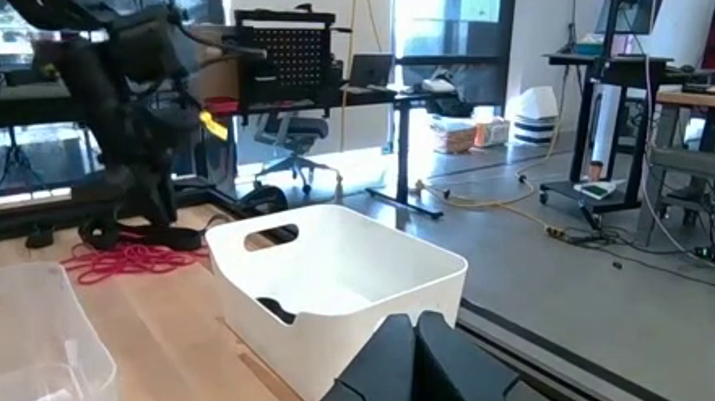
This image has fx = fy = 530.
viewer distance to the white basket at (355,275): 51 cm
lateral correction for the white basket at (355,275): left
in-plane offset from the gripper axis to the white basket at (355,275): 2 cm to the left / 15 cm down
